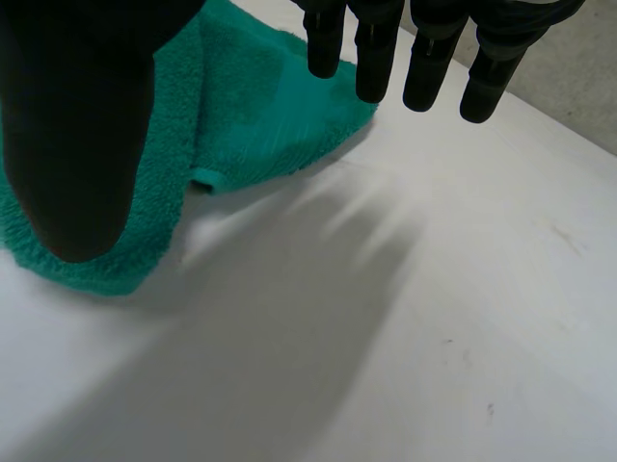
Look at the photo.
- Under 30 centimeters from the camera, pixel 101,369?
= Yes.
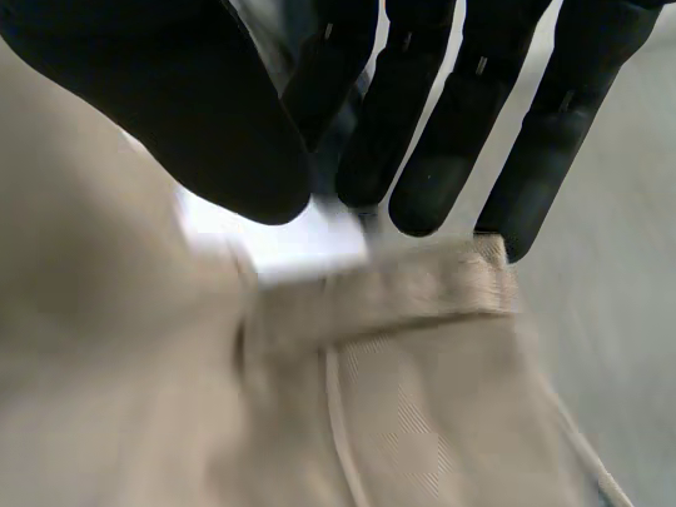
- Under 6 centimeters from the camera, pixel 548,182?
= No.
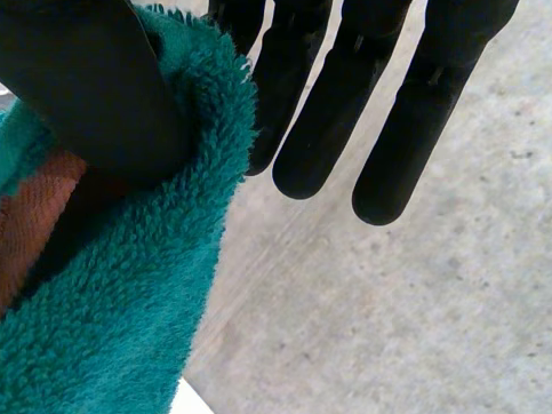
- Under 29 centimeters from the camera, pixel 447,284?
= No.
